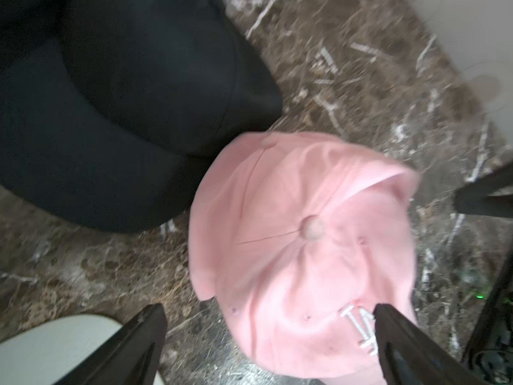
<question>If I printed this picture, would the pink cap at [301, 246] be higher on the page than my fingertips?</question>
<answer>Yes</answer>
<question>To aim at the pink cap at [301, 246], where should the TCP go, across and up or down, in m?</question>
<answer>Right: 0.020 metres / up: 0.003 metres</answer>
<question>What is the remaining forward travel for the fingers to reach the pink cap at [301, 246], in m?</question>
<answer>0.039 metres</answer>
